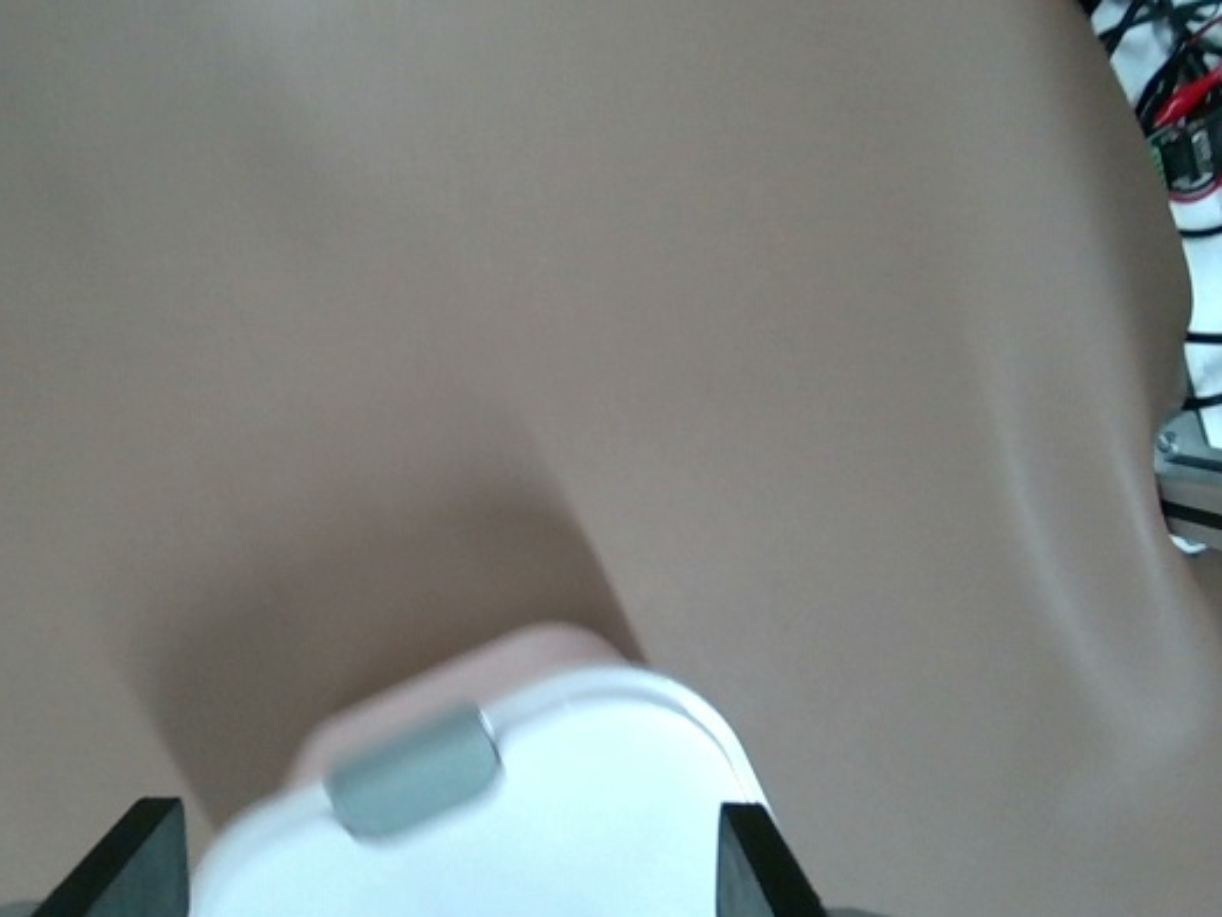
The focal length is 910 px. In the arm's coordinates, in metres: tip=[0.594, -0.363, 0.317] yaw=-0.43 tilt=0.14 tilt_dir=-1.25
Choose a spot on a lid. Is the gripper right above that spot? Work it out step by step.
Lid: at (488, 890)
Spot straight below the gripper: (430, 512)
Error right in the picture: about 0.016 m
Error up in the picture: about -0.120 m
Picture right, in the arm's axes = (cos(yaw), sin(yaw)) = (cos(-0.43), sin(-0.43)) = (0.909, -0.417)
Picture up, in the arm's axes = (-sin(yaw), cos(yaw)) = (0.417, 0.909)
Move = error right * picture right + error up * picture up = 0.016 * (0.909, -0.417) + (-0.120) * (0.417, 0.909) = (-0.035, -0.116) m
Target = tip + move = (0.594, -0.363) + (-0.035, -0.116) = (0.559, -0.479) m
Length of the move = sqrt((-0.035)^2 + (-0.116)^2) = 0.121 m
Lined up (within 0.02 m)? 0.121 >= 0.02, so no
